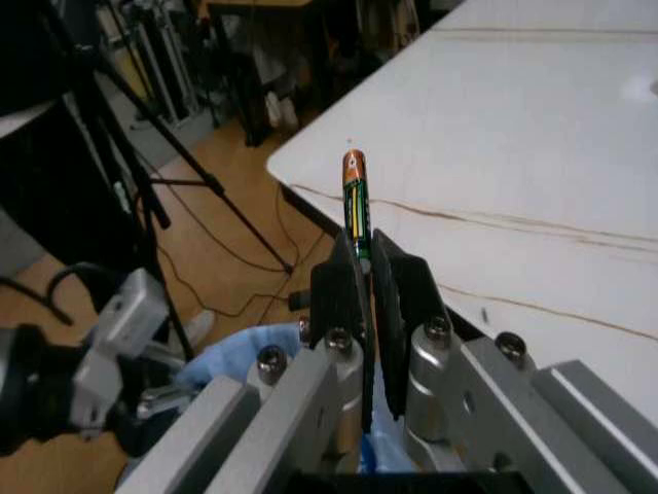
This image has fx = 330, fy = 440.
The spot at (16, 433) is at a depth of 20.9 cm.
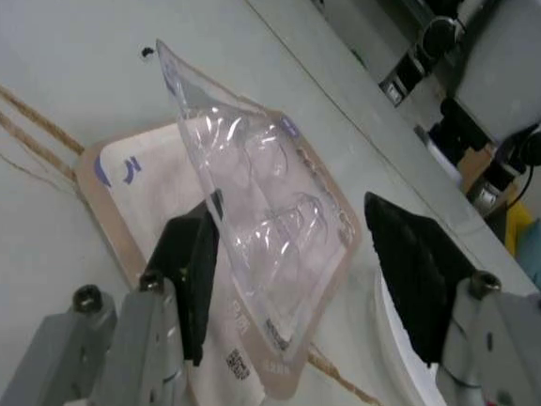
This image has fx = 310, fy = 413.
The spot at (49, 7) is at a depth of 14.7 cm.
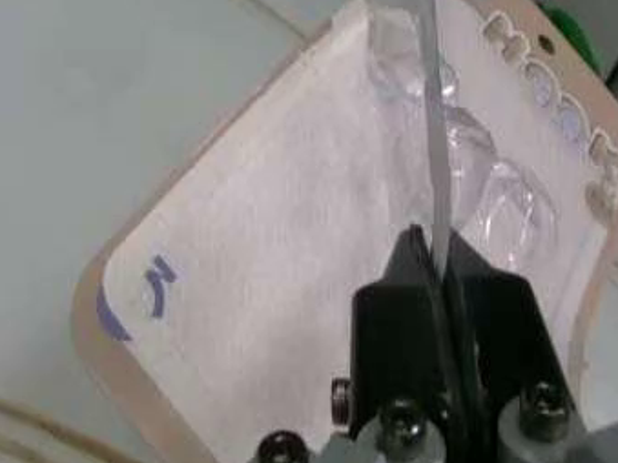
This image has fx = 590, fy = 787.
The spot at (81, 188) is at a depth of 25.8 cm.
